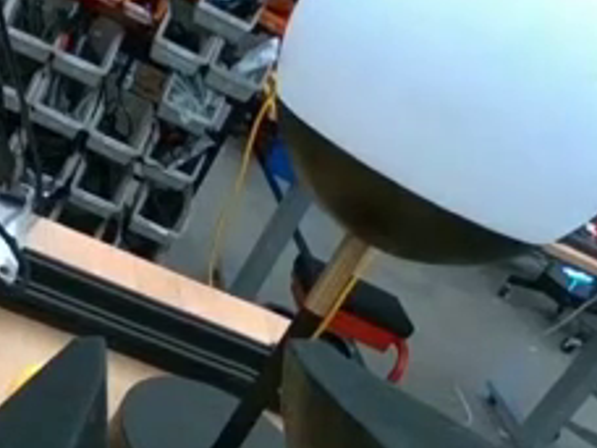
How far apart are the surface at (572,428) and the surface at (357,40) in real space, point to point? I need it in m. 3.2
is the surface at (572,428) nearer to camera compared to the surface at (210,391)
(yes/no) no
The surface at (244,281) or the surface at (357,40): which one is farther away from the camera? surface at (244,281)
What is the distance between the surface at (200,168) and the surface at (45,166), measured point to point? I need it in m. 0.4
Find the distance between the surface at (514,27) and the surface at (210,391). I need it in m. 0.3
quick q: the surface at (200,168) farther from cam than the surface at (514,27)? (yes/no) yes
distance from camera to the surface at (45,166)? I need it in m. 2.2
